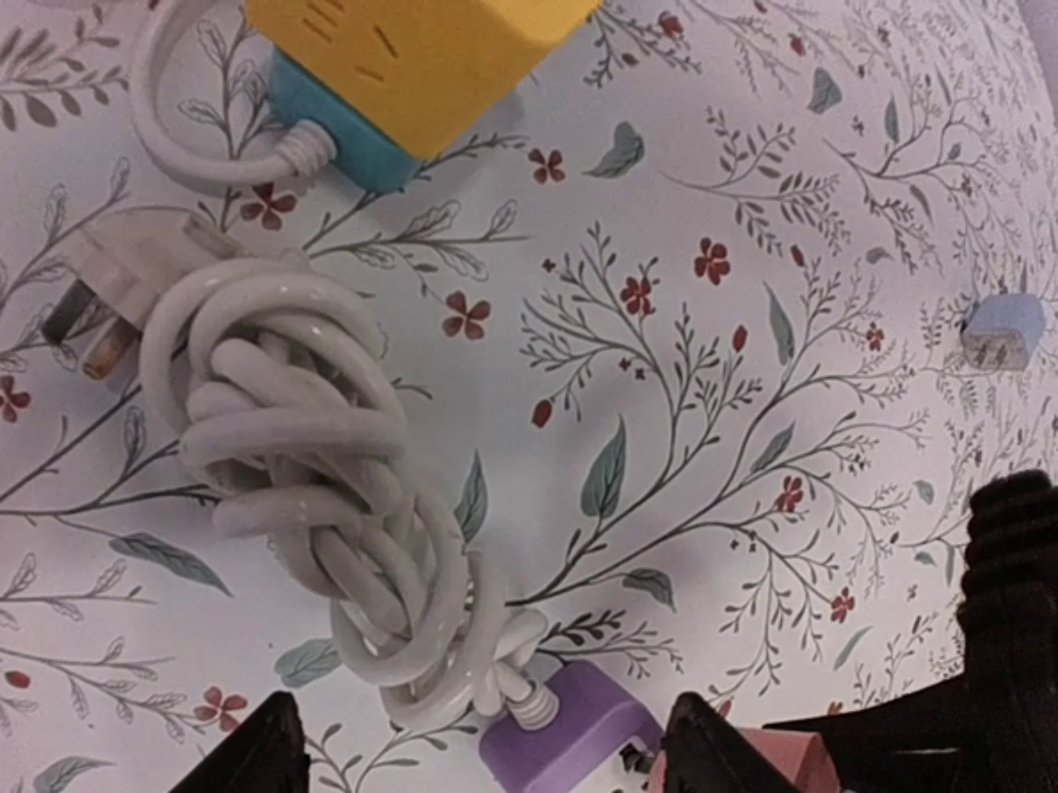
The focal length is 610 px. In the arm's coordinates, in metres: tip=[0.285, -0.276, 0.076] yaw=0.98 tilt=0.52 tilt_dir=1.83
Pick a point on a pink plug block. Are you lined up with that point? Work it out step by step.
Pink plug block: at (799, 754)
Where the gripper would land: (432, 657)
Gap right in the image ≈ 0.081 m
Gap up in the image ≈ -0.030 m
Image right, in the arm's axes = (cos(yaw), sin(yaw)) = (cos(0.98), sin(0.98)) = (0.557, 0.830)
Image up, in the arm's axes = (-sin(yaw), cos(yaw)) = (-0.830, 0.557)
Move = gap right · image right + gap up · image up = 0.081 · (0.557, 0.830) + (-0.030) · (-0.830, 0.557) = (0.070, 0.051) m
Goal = tip + move = (0.285, -0.276) + (0.070, 0.051) = (0.355, -0.225) m
Distance to move = √(0.070² + 0.051²) = 0.087 m
Lined up (within 0.02 m)? 0.087 ≥ 0.02, so no
